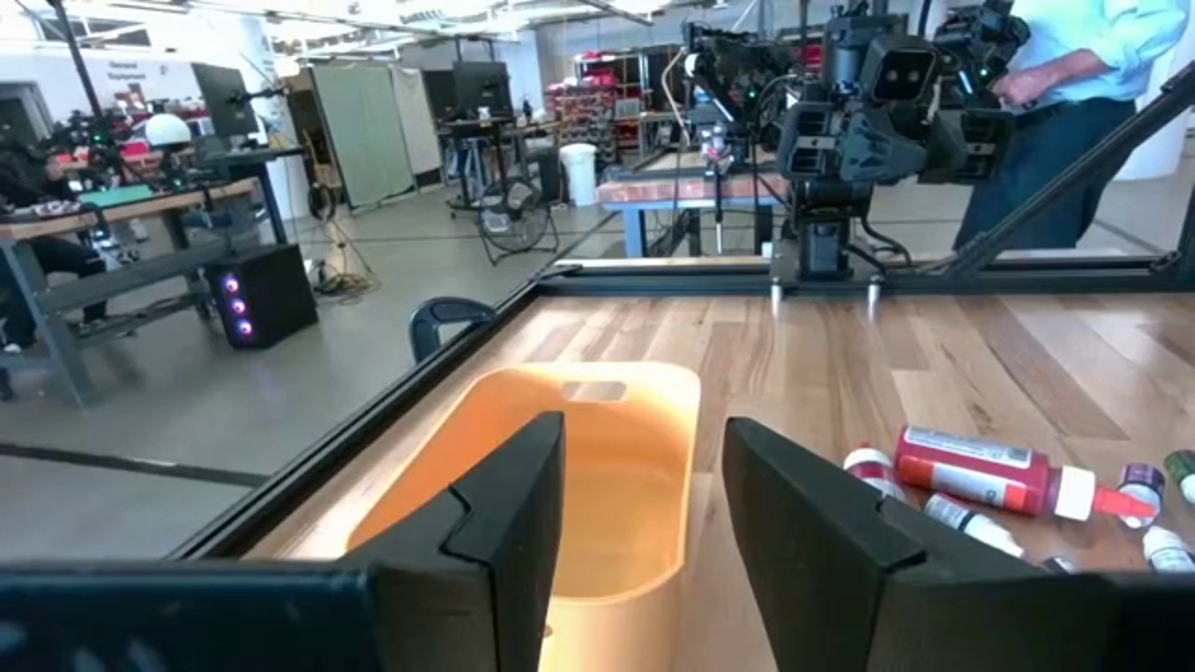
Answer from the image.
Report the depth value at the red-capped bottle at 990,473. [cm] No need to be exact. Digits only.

34

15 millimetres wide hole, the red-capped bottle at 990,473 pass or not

No

